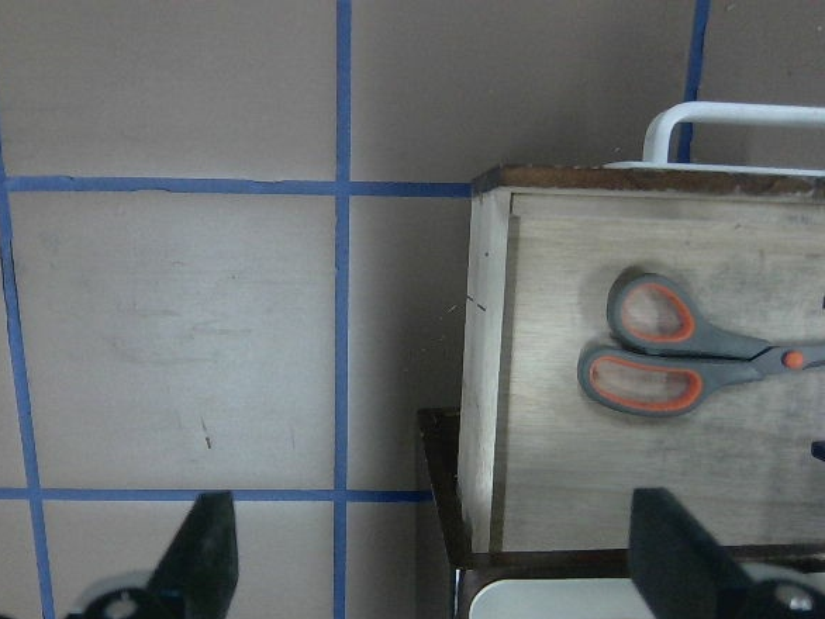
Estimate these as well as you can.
With 10 centimeters more along my pointing direction, would I still be short of the scissors? yes
left or right of the gripper, the scissors? Right, no doubt.
